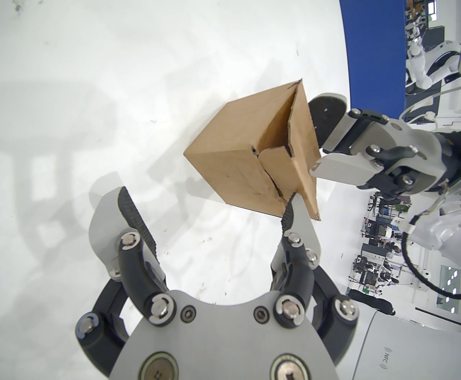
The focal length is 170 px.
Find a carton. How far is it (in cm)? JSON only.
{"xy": [238, 158], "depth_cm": 11.9}
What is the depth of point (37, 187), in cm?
9.5
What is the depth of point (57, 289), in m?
0.107
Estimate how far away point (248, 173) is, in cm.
13.2
